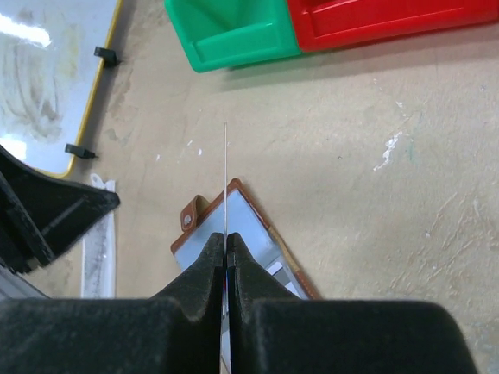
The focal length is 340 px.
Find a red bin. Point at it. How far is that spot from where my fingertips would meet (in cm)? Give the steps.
Where the fingertips would meet: at (225, 240), depth ≈ 15.0 cm
Red bin: at (327, 19), depth ≈ 22.5 cm
Ahead = object depth - fingertip depth = 22.5 - 15.0 = 7.5 cm
Right of the fingertips ≈ 6.8 cm
Down from the fingertips ≈ -14.0 cm
Total distance = sqrt(ahead^2 + right^2 + down^2) = sqrt(7.5^2 + 6.8^2 + (-14.0)^2) = 17.3 cm
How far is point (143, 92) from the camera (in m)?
0.446
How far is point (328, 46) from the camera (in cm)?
24.3
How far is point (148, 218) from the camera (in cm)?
39.2
